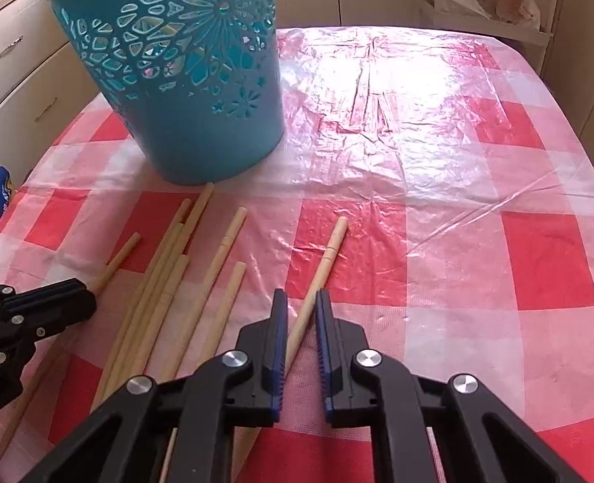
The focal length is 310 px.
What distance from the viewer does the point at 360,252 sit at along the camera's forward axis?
0.14m

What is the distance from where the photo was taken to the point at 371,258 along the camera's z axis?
14.0cm

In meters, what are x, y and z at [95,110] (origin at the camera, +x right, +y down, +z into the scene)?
(-0.228, -0.143, 0.271)

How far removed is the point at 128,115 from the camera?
136 mm

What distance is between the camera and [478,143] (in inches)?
6.63

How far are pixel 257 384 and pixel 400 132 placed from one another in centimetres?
16.9

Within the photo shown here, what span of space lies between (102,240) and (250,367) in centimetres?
14.6

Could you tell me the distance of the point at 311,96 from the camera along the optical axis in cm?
21.7

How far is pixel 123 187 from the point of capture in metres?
0.19

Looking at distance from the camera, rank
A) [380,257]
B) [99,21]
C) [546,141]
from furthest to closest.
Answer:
[546,141]
[380,257]
[99,21]

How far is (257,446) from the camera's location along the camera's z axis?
0.10 meters

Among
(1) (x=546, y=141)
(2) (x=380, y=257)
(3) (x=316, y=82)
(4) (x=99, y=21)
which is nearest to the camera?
(4) (x=99, y=21)

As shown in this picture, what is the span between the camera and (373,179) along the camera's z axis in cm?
16.4

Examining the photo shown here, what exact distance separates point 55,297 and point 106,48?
120mm

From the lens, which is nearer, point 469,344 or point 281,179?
point 469,344

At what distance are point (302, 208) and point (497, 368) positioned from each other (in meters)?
0.12

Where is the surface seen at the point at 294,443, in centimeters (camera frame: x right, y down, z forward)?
(-0.1, 7.8, 10.1)

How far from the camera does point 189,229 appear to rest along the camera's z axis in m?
0.16

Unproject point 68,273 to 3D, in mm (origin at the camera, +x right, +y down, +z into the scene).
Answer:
(-147, 23, 159)

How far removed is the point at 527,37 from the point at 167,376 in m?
0.95

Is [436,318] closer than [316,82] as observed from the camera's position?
Yes

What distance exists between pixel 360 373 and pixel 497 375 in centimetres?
7.2

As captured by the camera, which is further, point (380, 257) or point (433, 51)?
point (433, 51)
